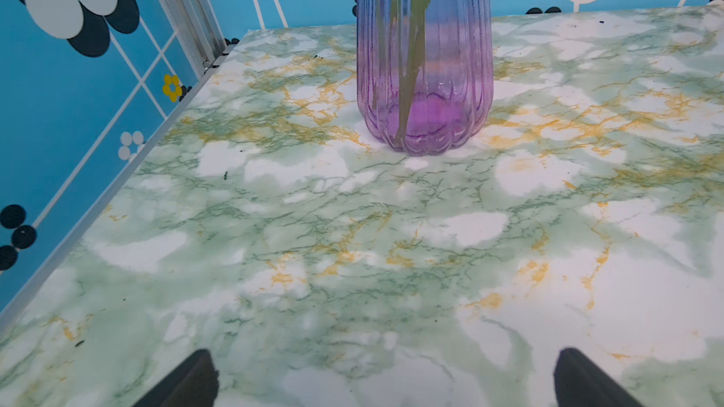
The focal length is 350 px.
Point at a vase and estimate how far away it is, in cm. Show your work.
Position in the image: (425, 58)
Opposite edges: (357, 14), (489, 14)
Size in pixels = 489 - 357 = 132 px
Actual size ≈ 8.7 cm
Distance from the camera = focal length * actual size / size in pixels = 350 * 8.7 / 132 = 23.1 cm
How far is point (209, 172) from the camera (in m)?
0.28
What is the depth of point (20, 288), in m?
0.27
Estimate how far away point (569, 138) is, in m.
0.27
